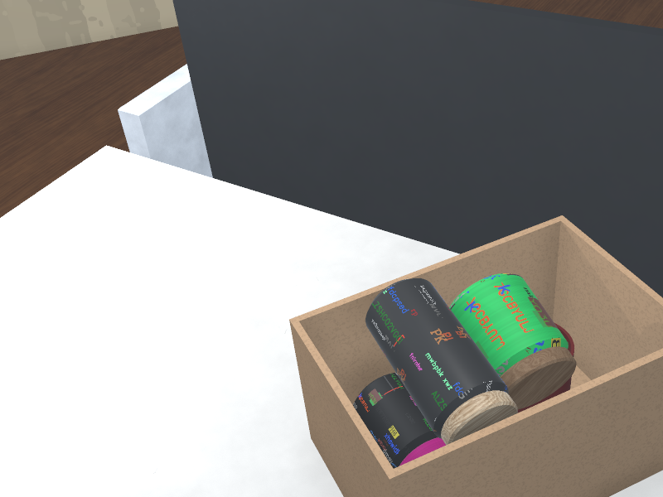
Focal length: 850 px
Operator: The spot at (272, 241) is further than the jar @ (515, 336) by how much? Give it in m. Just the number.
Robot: 0.434
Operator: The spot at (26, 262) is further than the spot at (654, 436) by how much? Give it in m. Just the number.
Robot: 0.409
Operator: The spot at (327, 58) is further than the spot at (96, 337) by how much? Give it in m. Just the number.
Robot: 0.298
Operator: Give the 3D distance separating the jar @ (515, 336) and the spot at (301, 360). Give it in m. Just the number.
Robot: 0.200
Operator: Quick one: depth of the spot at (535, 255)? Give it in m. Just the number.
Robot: 0.866
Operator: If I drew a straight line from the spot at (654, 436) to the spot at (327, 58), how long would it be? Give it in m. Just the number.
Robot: 0.797
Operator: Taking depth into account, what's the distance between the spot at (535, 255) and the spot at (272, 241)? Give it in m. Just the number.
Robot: 0.410
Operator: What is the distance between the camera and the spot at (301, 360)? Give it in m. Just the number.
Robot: 0.793
